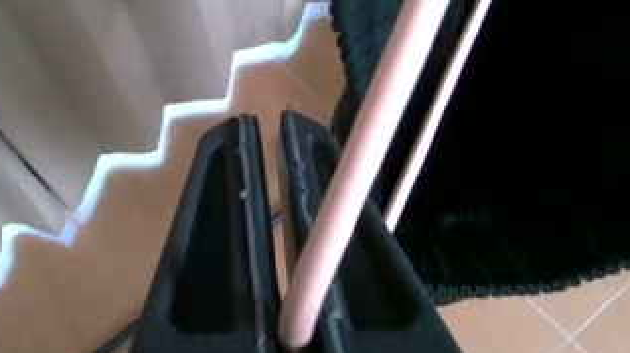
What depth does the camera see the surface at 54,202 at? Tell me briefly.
Somewhere near 1.20 metres.
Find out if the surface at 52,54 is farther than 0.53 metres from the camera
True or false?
True
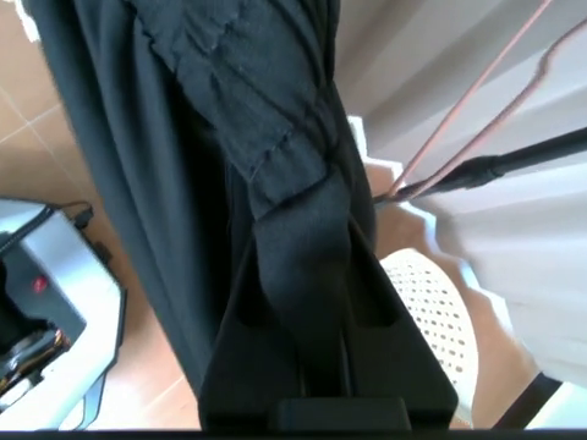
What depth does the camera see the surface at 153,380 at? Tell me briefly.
Somewhere near 1.11 metres.
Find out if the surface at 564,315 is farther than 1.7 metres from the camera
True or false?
False
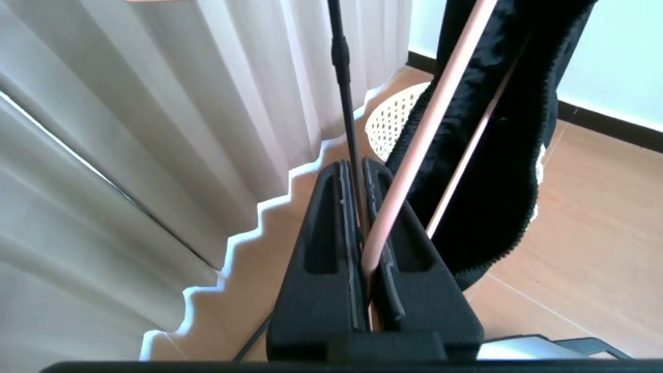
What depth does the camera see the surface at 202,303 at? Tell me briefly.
Somewhere near 1.25 metres.
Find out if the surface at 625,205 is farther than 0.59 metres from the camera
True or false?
True
